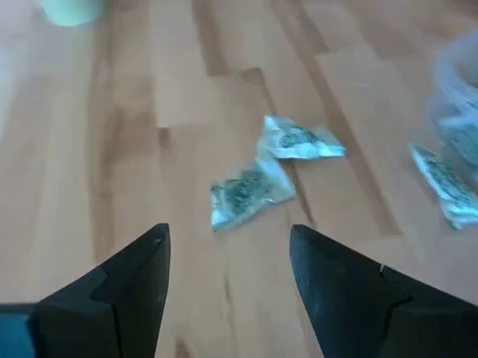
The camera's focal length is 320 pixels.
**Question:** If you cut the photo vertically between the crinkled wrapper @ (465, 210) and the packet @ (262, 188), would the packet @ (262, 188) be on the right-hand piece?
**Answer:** no

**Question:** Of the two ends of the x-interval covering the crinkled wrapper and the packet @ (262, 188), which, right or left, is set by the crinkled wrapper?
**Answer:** right

